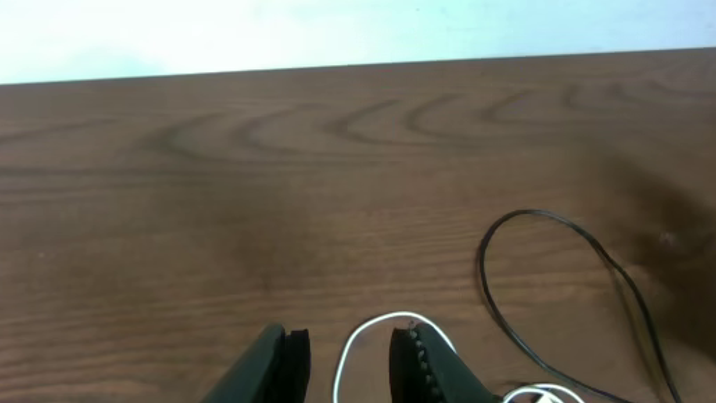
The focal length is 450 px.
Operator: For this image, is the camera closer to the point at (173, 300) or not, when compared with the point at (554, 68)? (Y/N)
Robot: Y
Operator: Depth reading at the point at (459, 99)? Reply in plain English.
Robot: Depth: 0.590m.
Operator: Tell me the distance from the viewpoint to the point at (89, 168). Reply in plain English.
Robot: Somewhere near 0.450m.
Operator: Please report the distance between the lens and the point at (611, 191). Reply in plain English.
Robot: Close to 0.553m.
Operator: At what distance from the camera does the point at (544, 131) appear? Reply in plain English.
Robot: 0.587m or so.
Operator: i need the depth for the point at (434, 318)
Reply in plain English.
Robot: 0.431m from the camera.
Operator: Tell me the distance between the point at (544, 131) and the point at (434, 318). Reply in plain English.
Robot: That's roughly 0.307m.
